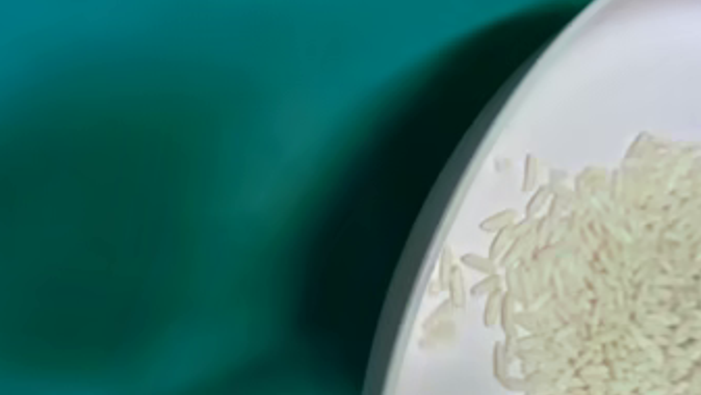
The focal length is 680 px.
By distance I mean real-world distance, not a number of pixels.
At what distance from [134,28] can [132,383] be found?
0.073m

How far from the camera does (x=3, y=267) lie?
0.132m

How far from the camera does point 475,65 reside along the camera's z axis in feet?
0.522

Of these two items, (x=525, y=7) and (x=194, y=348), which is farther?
(x=525, y=7)

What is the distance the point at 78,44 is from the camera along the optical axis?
5.40 inches

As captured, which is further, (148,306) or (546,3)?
(546,3)

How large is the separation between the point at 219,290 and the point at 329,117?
0.044 meters

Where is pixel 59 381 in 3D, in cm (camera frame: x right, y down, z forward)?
(-5.8, 3.7, 13.3)

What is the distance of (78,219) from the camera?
0.445ft

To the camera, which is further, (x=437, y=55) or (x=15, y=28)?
(x=437, y=55)

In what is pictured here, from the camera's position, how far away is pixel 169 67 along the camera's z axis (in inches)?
5.57

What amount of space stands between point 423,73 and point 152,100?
0.196ft

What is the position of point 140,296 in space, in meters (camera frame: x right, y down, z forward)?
(-0.043, 0.020, 0.138)

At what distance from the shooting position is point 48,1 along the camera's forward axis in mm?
136

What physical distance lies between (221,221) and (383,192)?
0.036 meters

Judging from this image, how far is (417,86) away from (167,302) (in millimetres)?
73

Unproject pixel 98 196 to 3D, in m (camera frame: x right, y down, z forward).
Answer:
(-0.050, 0.000, 0.137)

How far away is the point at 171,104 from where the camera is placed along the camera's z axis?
14.1 cm

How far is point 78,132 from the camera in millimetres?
136

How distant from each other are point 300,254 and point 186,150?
3.3 centimetres

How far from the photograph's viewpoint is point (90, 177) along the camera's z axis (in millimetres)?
136
